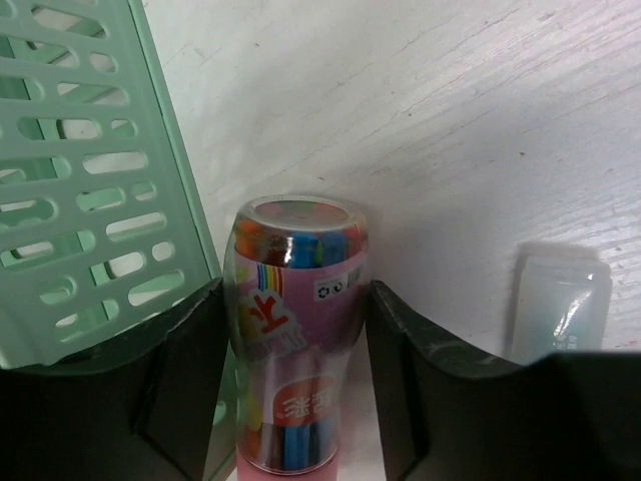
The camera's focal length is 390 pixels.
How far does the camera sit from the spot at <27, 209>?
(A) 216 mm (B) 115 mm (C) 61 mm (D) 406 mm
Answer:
B
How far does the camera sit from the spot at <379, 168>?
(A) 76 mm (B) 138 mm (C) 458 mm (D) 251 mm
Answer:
B
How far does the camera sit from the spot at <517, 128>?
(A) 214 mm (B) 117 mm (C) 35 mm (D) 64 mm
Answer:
B
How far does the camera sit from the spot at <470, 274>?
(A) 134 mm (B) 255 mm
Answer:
A
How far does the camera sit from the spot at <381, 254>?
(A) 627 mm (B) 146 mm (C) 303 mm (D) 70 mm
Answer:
B
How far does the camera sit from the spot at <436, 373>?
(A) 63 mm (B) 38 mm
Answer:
A
